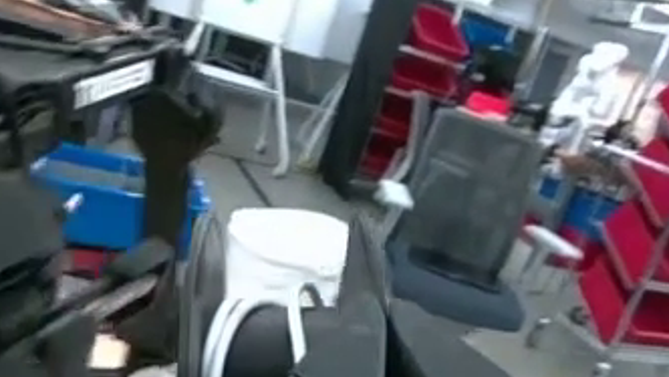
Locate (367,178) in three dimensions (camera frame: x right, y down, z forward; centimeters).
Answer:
(24.3, -6.9, 483.5)

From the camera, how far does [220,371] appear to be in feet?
0.365

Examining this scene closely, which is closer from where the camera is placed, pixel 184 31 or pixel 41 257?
pixel 41 257

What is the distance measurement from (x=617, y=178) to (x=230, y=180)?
2404mm

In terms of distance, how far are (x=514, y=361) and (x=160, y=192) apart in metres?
2.810

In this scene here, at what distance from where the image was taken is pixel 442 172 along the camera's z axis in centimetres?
258.8

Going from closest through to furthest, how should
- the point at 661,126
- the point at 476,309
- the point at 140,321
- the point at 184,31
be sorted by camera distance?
the point at 140,321
the point at 476,309
the point at 661,126
the point at 184,31

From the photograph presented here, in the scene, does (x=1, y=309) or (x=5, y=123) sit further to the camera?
(x=5, y=123)

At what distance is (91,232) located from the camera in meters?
2.082

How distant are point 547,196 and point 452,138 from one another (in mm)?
1231

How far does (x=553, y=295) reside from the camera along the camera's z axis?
3.548 meters

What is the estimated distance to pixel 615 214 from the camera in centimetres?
327.3

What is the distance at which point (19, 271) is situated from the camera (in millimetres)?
301

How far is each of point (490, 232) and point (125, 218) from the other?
1.388 m

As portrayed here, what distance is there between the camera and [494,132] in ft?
8.593

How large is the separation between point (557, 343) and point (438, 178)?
1.495 m

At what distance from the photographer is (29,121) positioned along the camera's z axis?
367 mm

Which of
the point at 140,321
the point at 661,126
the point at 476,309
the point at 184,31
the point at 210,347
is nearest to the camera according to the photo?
the point at 210,347

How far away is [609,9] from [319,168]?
273.2cm

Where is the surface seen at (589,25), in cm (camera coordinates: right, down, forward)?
(211.0, -134.7, 548.8)

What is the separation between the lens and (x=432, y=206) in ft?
8.448

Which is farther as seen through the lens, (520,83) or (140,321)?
(520,83)

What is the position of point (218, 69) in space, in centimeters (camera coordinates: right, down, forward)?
(-92.2, -93.9, 521.4)
